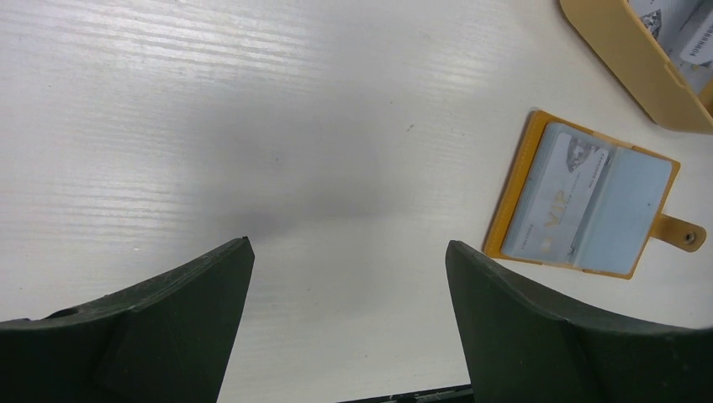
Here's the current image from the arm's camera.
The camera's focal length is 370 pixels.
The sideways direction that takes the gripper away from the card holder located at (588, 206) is left.
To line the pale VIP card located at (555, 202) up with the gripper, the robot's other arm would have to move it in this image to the left.
